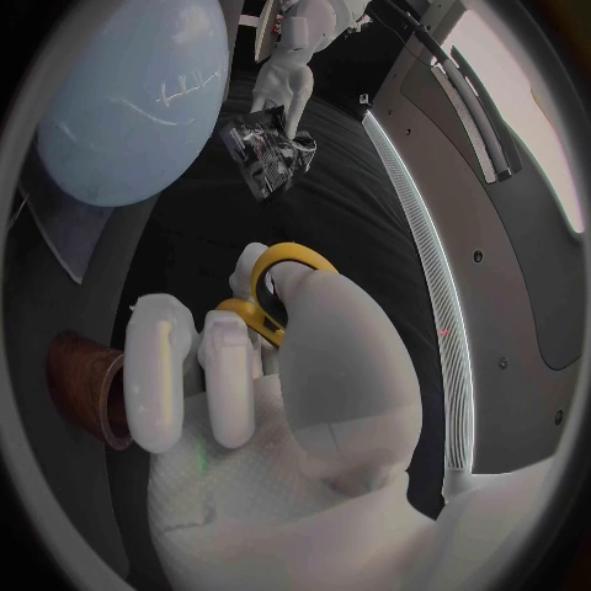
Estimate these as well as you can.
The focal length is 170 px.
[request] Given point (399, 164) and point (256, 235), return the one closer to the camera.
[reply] point (256, 235)
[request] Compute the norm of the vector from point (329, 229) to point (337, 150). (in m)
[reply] 0.869
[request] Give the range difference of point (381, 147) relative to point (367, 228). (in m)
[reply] 0.582
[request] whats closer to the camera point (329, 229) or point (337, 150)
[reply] point (329, 229)
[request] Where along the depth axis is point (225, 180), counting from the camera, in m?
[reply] 0.709
